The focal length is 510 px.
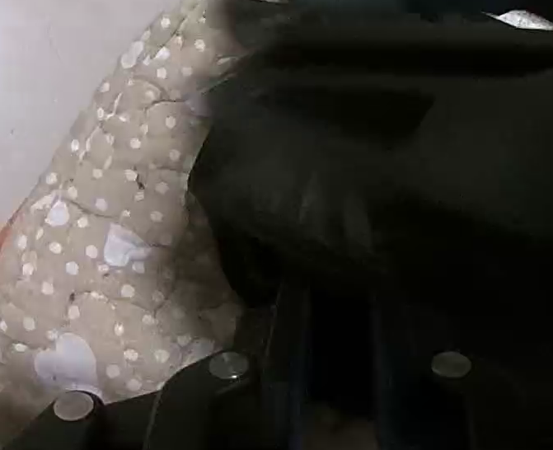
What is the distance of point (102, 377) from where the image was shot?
122 mm

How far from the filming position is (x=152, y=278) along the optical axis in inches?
5.29

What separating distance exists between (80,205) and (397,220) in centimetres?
9.0

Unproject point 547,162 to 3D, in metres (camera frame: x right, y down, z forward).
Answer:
(0.047, -0.010, 0.079)

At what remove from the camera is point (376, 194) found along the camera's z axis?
10.1cm

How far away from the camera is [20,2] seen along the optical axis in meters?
0.39

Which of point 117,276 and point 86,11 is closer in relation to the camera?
point 117,276

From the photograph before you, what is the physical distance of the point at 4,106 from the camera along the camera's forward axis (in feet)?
1.28

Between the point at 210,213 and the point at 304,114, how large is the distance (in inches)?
1.44

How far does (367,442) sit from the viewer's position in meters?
0.14

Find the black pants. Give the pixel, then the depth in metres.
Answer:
(424,139), 0.099 metres

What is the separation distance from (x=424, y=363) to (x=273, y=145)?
0.221ft

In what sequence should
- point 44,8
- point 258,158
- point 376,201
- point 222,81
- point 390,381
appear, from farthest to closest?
point 44,8
point 222,81
point 258,158
point 376,201
point 390,381

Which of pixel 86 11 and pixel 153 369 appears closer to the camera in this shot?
pixel 153 369

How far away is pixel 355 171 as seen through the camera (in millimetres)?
106

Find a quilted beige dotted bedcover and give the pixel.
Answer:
[143,204]

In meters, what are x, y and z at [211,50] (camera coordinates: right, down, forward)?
(-0.022, -0.056, 0.156)

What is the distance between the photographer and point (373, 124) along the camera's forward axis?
0.359ft

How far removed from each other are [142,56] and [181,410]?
122 mm
